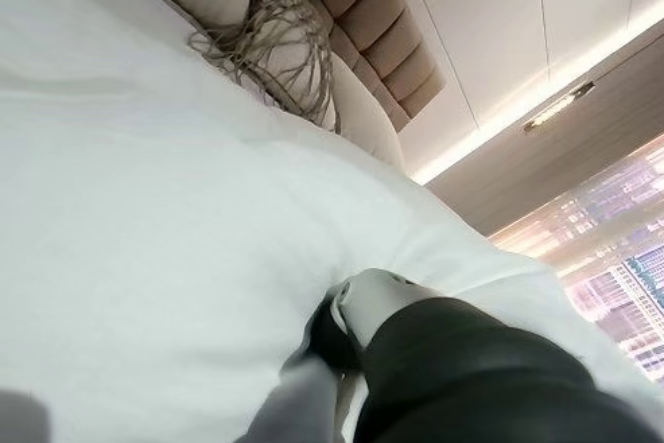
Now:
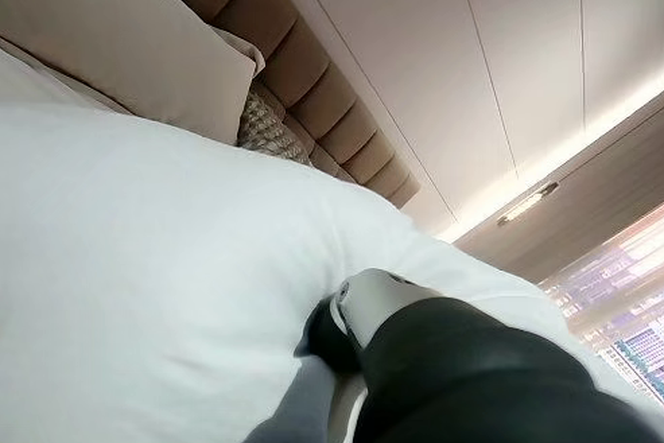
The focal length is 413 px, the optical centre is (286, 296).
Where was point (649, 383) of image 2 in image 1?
[655, 299]
